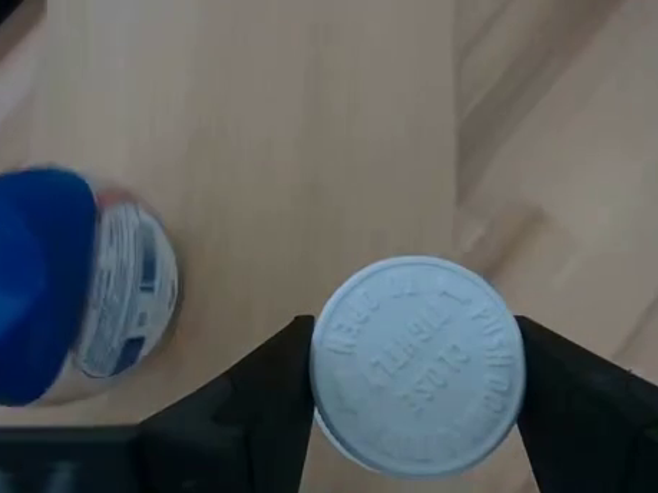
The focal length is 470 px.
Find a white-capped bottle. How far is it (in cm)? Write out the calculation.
Pixel: (419, 363)
Opposite edges: (417, 255), (417, 476)
Span in the image = 476 - 255 = 221 px
Real span ~ 4.2 cm
Depth = focal length * real span / span in the image = 470 * 4.2 / 221 = 8.9 cm
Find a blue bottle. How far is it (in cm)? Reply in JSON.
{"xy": [10, 288], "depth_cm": 11.5}
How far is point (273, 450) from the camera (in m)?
0.070
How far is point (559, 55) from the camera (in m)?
0.261
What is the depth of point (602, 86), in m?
0.259
